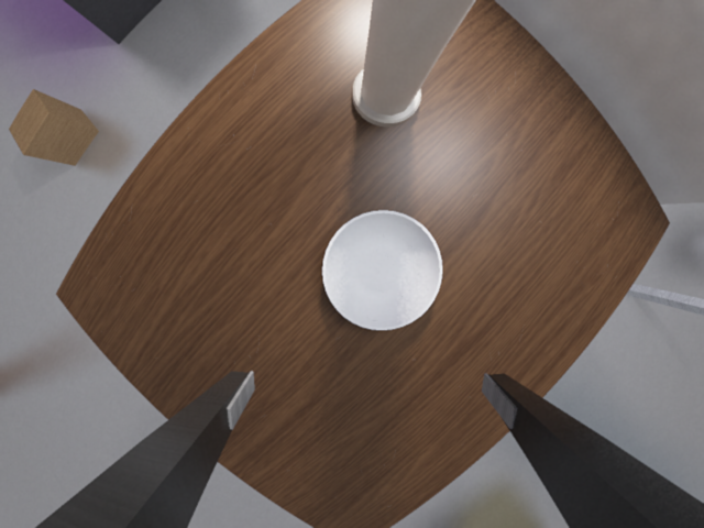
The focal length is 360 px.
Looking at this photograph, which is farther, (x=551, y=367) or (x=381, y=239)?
(x=551, y=367)

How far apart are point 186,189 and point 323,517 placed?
1.863 ft

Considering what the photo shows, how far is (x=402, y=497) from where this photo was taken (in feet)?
1.64

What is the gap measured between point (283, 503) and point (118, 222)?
51.9 centimetres

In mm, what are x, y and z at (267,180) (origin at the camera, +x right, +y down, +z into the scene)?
(-110, -109, 447)

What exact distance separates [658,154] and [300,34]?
645mm

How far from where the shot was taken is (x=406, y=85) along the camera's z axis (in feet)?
1.04

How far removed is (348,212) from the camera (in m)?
0.45

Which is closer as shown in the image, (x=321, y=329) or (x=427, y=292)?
(x=427, y=292)

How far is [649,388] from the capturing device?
1502 millimetres

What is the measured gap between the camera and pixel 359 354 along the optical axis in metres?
0.47

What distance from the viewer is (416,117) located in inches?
17.50

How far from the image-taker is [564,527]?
1.59 meters

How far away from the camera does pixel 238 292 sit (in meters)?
0.46

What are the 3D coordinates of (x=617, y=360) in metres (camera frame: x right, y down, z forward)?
(1.408, 0.510, 1.470)

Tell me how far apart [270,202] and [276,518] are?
1781mm

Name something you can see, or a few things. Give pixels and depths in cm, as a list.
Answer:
- bowl [382,270]: 45.8 cm

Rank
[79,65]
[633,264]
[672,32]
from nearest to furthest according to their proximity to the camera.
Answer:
1. [672,32]
2. [633,264]
3. [79,65]
